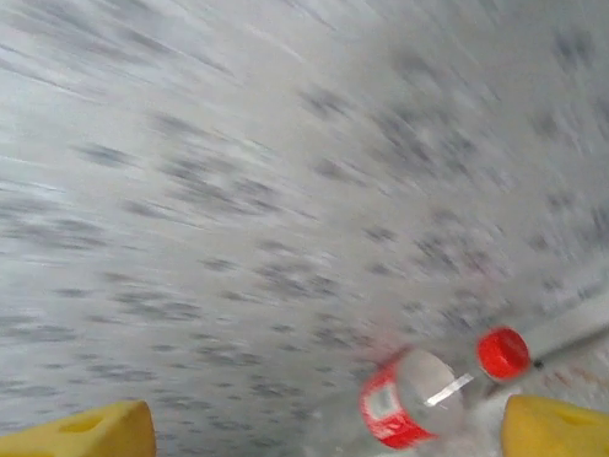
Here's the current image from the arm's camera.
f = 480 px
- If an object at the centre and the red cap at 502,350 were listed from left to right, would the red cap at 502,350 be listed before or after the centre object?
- After
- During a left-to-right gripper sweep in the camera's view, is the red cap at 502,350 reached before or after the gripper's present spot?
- After
